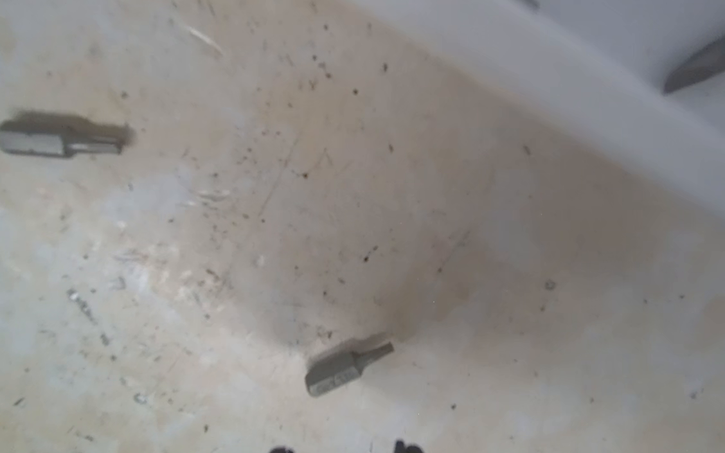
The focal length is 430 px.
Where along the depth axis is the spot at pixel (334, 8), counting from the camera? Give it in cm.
9.1 cm
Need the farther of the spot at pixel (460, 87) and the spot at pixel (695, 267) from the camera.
the spot at pixel (695, 267)
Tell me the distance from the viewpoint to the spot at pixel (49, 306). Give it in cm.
10.8 cm
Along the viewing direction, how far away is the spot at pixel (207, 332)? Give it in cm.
11.4 cm
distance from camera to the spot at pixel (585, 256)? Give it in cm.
11.6 cm
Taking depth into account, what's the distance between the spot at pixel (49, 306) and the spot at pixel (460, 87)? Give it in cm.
11.3 cm
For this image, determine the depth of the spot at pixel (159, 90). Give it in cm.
9.3 cm
